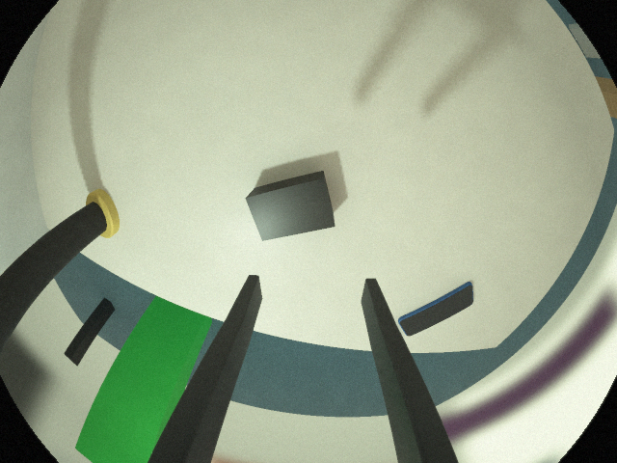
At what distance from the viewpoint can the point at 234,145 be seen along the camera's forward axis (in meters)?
0.204

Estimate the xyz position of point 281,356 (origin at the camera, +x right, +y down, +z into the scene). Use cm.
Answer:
(-24.5, 115.4, 171.3)

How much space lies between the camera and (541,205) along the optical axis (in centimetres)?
20.2

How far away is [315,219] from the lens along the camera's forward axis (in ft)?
0.677

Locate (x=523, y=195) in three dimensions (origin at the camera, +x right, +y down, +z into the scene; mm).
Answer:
(330, -55, 200)

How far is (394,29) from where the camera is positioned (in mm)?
131

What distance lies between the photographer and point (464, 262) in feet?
0.866

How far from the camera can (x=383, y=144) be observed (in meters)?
0.196

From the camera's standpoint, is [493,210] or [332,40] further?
[493,210]

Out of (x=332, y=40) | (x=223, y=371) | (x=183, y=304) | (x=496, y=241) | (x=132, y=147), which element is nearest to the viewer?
(x=223, y=371)

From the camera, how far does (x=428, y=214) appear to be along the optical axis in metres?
0.231

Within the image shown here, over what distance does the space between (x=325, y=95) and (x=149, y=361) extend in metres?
1.522

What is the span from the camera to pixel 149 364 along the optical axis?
850 millimetres

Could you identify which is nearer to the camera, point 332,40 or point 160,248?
point 332,40

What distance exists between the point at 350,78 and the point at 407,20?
0.102 meters

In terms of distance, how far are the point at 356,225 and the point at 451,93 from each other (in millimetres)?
194

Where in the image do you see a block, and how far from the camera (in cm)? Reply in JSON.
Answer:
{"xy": [291, 206], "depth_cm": 20.1}

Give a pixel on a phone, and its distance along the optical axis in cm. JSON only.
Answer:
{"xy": [438, 310], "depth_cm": 30.6}

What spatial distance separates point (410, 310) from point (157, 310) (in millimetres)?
1598
